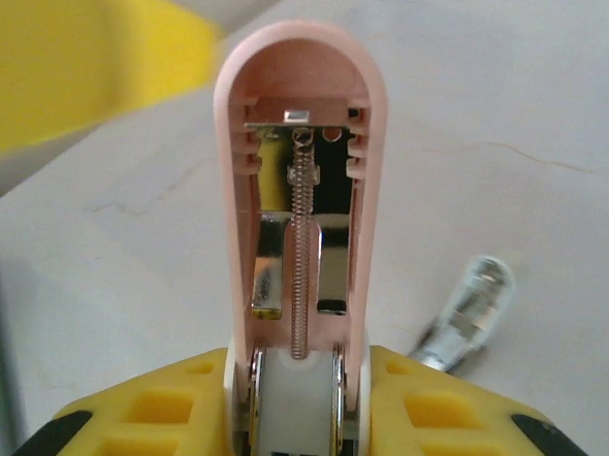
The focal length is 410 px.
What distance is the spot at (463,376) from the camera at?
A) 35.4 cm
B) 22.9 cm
B) 22.9 cm
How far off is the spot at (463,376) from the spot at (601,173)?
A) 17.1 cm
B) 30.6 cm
A) 17.1 cm
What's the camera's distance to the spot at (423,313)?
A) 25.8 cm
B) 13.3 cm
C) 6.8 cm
A) 25.8 cm
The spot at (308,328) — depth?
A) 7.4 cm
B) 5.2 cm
A) 7.4 cm
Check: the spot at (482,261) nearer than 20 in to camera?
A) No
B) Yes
B) Yes
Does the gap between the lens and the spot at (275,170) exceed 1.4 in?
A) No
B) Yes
B) Yes
